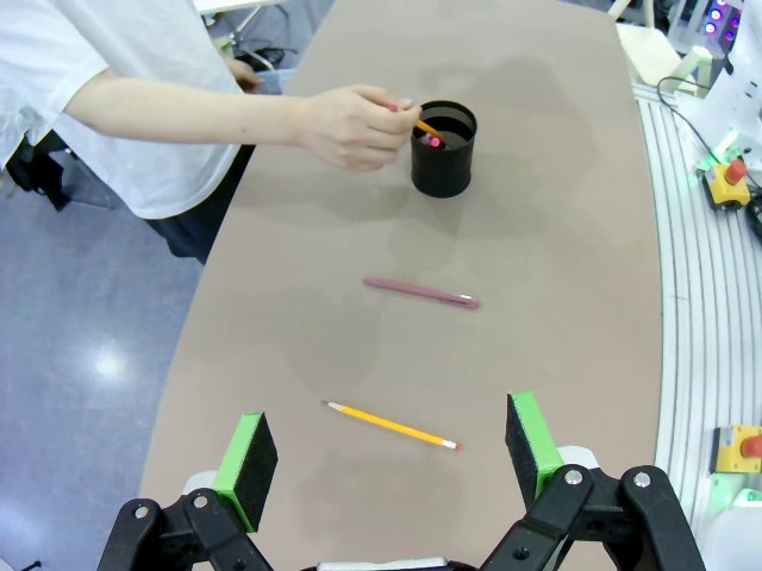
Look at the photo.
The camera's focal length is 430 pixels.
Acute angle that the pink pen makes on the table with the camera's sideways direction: 15 deg
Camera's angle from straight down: 23 deg
